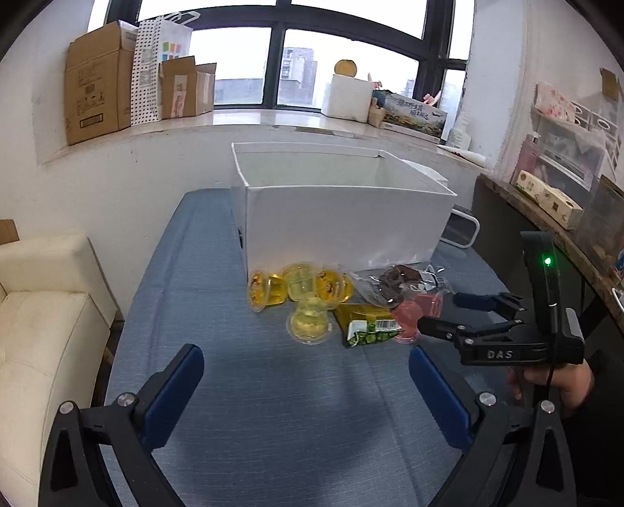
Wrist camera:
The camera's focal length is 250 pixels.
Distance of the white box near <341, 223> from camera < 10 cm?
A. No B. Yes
A.
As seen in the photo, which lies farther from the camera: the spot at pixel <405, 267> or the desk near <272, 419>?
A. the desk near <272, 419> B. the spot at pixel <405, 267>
B.
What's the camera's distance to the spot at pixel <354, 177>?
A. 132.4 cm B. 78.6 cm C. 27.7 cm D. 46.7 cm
D.
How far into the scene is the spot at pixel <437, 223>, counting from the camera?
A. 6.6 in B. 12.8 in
B.
